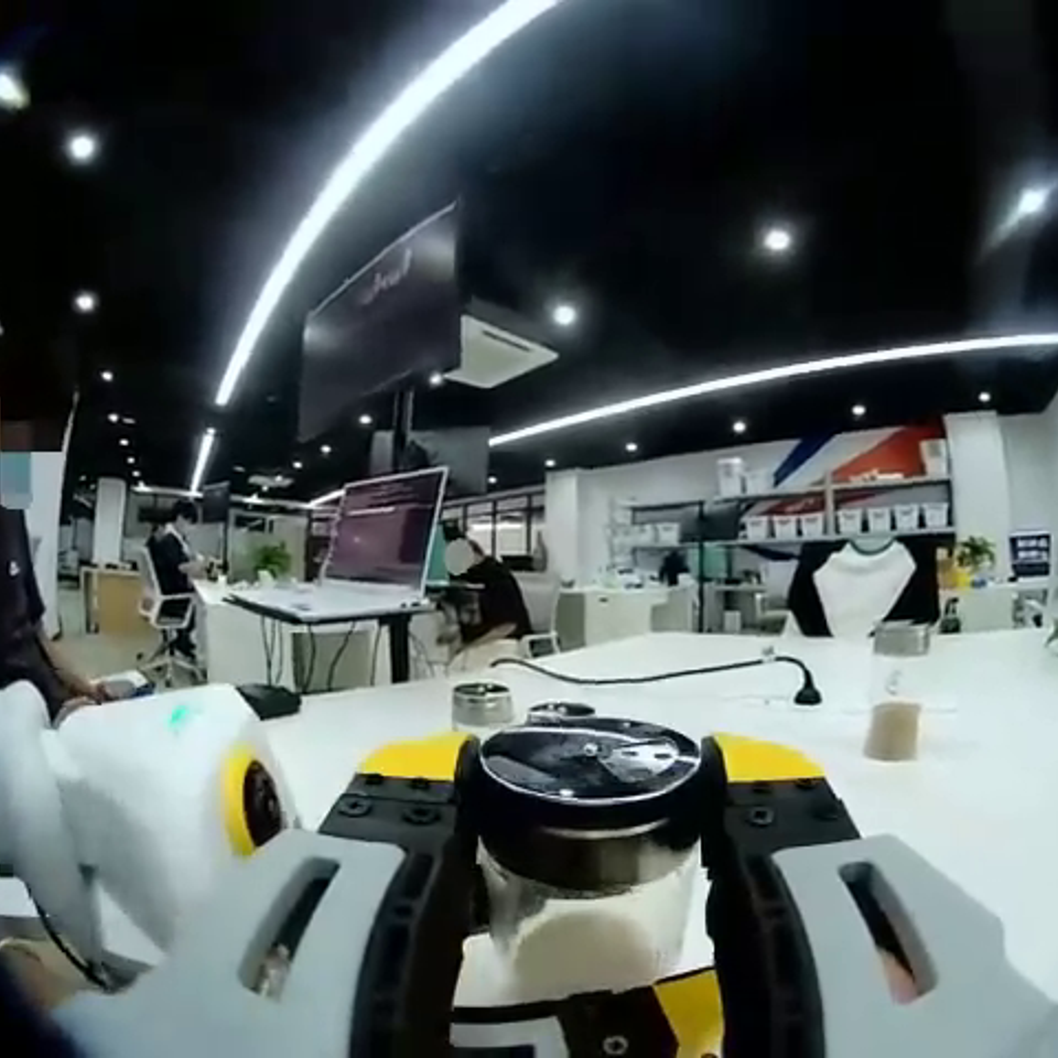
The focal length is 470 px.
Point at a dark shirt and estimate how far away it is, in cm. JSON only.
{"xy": [499, 605], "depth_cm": 238.0}
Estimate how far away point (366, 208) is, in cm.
195.7
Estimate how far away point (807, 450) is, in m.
5.21
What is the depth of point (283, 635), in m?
1.25
